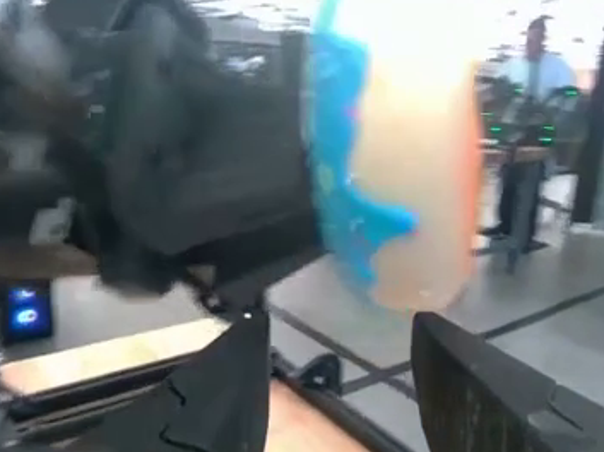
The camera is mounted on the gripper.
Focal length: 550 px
How far do the arm's fingertips sit from the donut seen at [394, 153]?

4.1 cm.

